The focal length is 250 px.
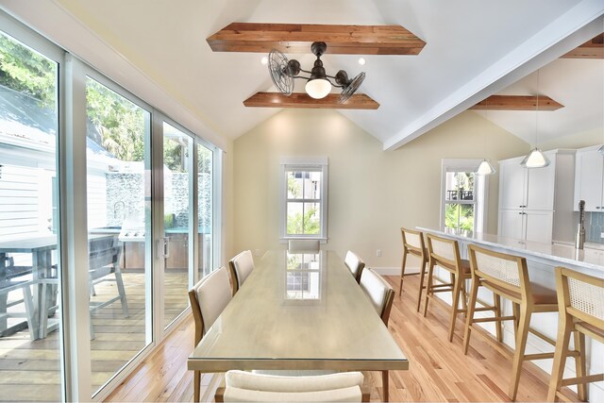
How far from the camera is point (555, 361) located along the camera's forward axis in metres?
1.46

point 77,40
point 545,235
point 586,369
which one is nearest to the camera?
point 77,40

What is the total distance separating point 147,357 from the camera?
2.02 metres

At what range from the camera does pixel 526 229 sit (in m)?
3.95

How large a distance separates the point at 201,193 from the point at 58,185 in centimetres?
204

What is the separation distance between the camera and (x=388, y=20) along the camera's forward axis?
2.06m

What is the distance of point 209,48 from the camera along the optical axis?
7.14 feet

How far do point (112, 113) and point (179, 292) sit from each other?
74.0 inches

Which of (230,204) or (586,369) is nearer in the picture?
(586,369)

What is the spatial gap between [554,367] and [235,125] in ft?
13.6

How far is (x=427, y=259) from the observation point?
2.95 m

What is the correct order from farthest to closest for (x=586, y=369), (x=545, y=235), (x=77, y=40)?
(x=545, y=235) → (x=586, y=369) → (x=77, y=40)

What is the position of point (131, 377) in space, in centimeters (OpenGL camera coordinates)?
(-124, -128, -180)

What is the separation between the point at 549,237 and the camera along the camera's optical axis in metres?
3.67

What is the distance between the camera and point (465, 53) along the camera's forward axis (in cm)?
200

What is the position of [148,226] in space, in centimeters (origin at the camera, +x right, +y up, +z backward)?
(-129, -22, -209)

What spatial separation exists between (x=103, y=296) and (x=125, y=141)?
1113 millimetres

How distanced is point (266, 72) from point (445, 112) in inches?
83.5

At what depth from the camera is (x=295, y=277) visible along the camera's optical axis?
5.82 feet

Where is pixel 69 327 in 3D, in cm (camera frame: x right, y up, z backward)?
(-128, -69, -136)

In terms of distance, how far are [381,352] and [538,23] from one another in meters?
2.15

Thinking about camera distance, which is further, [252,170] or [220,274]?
[252,170]

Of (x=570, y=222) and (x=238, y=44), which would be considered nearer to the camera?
(x=238, y=44)
